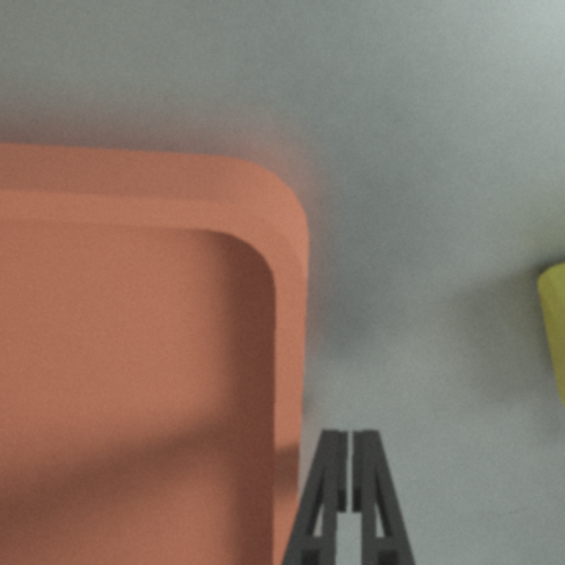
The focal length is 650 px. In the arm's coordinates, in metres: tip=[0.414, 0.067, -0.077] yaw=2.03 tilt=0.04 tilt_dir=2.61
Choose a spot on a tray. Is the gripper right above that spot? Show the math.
Tray: at (79, 355)
Going straight down, the gripper lands at: (348, 388)
Error right in the image ≈ -0.057 m
Error up in the image ≈ 0.013 m
Image right, in the arm's axes = (cos(yaw), sin(yaw)) = (cos(2.03), sin(2.03)) = (-0.443, 0.896)
Image up, in the arm's axes = (-sin(yaw), cos(yaw)) = (-0.896, -0.443)
Move = error right · image right + error up · image up = -0.057 · (-0.443, 0.896) + 0.013 · (-0.896, -0.443) = (0.014, -0.057) m
New position = tip + move = (0.414, 0.067) + (0.014, -0.057) = (0.428, 0.010) m
Length of the move = √(0.014² + (-0.057)²) = 0.059 m
Lined up (within 0.02 m)? 0.059 ≥ 0.02, so no
